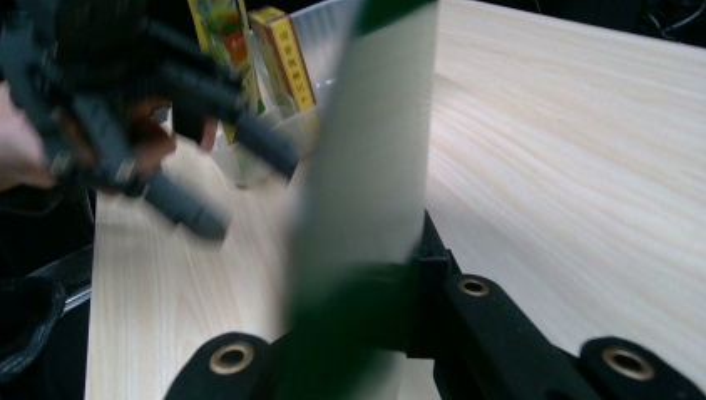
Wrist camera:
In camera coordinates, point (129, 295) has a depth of 28.6 cm.
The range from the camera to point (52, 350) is 33.2 cm.
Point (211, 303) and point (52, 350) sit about 19.7 cm from each other.
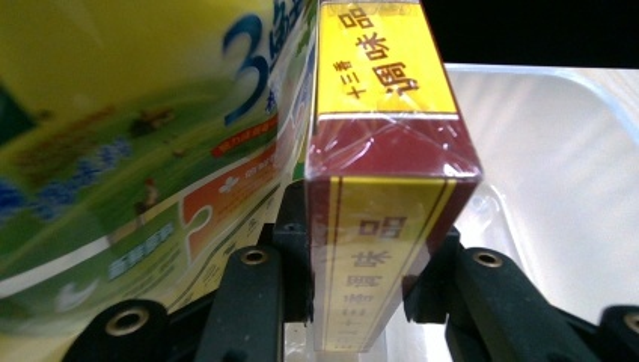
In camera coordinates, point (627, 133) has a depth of 15.0 cm.
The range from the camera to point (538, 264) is 19.6 cm.
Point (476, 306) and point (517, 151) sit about 18.0 cm from each other.
